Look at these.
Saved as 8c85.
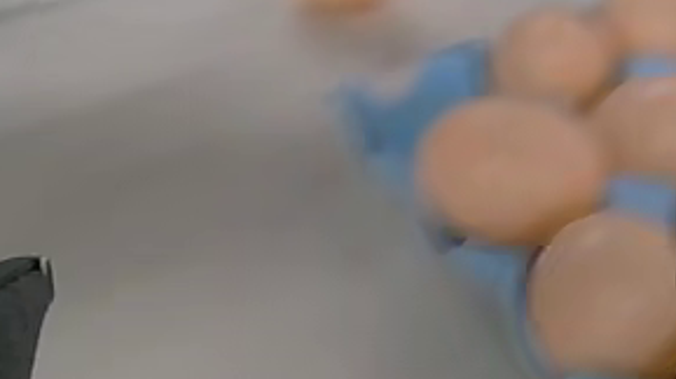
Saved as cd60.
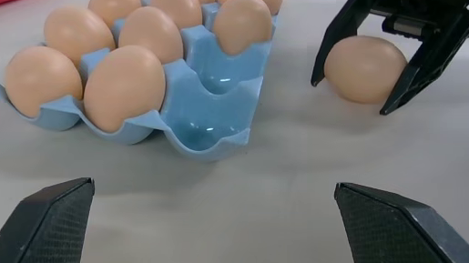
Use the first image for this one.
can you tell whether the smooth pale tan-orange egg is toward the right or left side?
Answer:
Right.
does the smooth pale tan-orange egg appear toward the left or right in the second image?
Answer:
Left.
